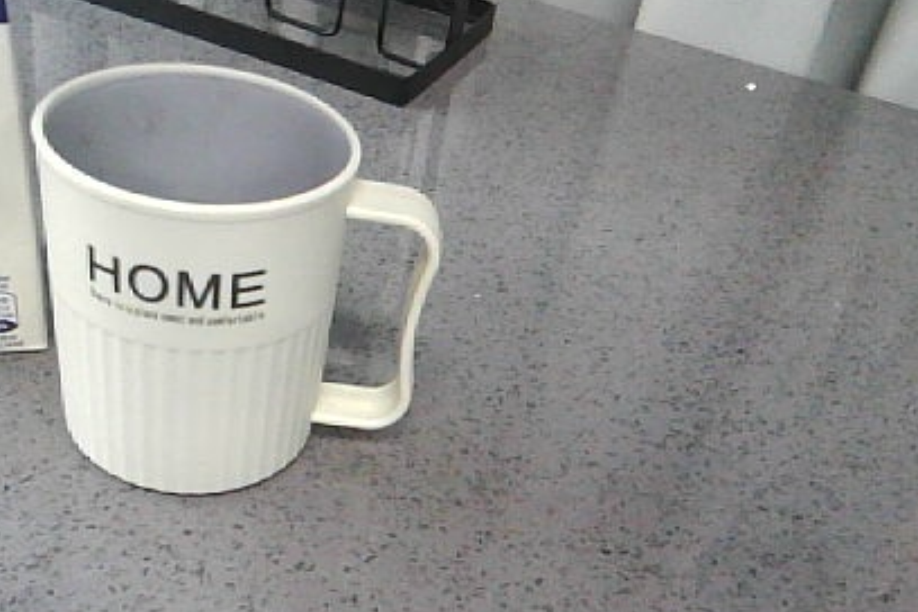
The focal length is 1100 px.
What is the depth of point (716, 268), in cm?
46.4
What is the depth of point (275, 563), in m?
0.31
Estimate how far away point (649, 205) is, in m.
0.50
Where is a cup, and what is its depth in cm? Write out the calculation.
Position in the image: (201, 147)
Opposite edges: (223, 69), (269, 476)
Apparent size = √((269 − 223)² + (476 − 69)²) = 410 px
True size ≈ 11.6 cm
Distance from the camera = focal length × true size ÷ apparent size = 1100 × 11.6 ÷ 410 = 31.1 cm
